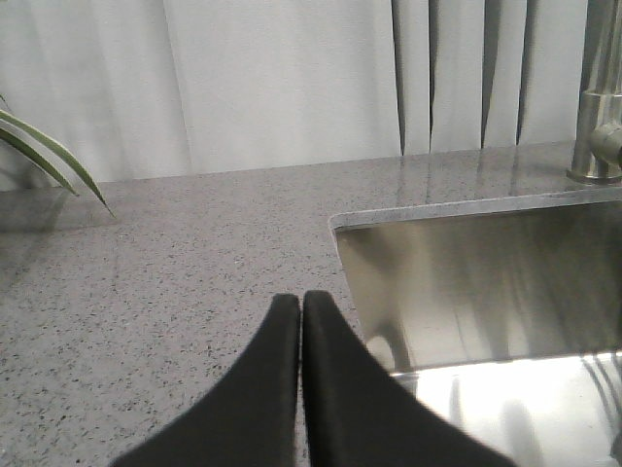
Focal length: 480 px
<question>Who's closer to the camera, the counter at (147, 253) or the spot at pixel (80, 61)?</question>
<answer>counter at (147, 253)</answer>
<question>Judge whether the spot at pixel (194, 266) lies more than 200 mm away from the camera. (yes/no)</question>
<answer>yes</answer>
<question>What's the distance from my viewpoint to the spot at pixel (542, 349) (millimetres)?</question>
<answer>549</answer>
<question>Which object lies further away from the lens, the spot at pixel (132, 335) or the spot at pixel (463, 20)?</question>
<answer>spot at pixel (463, 20)</answer>
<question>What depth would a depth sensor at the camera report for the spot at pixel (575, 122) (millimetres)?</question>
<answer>632</answer>
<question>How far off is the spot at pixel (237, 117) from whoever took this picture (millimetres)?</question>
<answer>595</answer>
